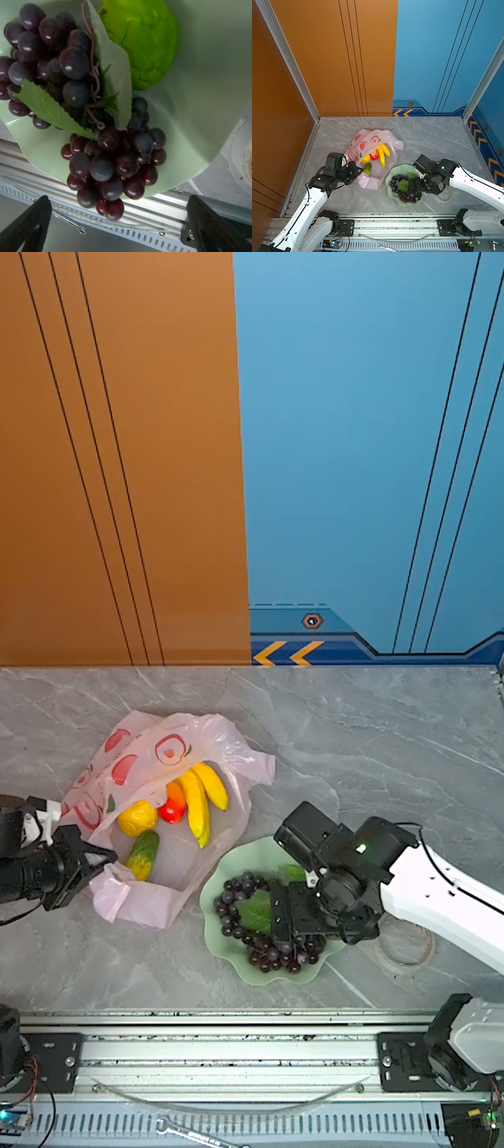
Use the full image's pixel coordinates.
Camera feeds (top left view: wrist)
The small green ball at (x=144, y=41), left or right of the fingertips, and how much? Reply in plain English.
For the fingers to line up with the small green ball at (x=144, y=41), the hand should shift 0.014 m to the right.
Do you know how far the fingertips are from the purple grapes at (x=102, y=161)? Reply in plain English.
The purple grapes at (x=102, y=161) lies roughly 0.029 m from the fingertips.
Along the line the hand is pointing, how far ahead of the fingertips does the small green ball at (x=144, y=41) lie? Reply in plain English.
The axial distance from the jaws to the small green ball at (x=144, y=41) is 0.042 m.
